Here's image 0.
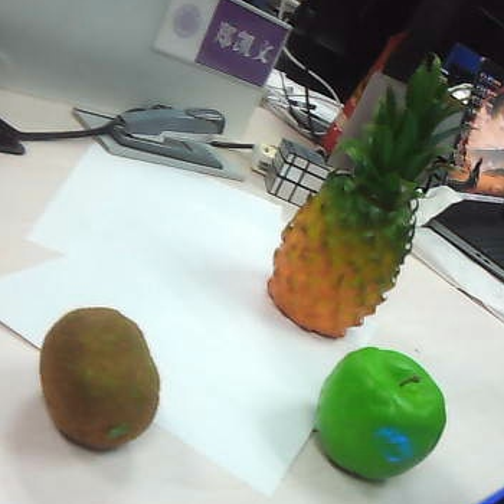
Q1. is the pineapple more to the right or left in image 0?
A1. Right

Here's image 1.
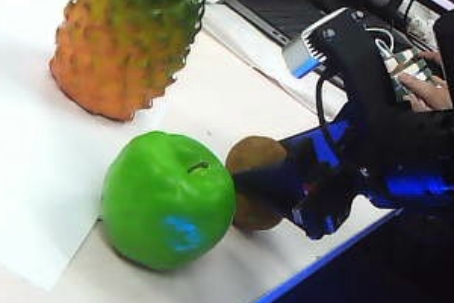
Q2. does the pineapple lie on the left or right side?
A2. Left

